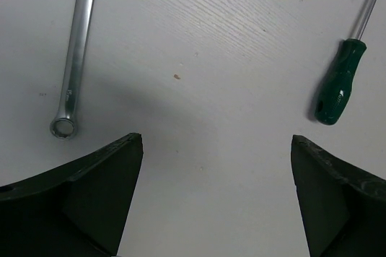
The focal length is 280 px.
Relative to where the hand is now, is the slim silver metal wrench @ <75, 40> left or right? left
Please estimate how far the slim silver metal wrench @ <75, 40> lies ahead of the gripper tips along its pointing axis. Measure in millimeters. 117 mm
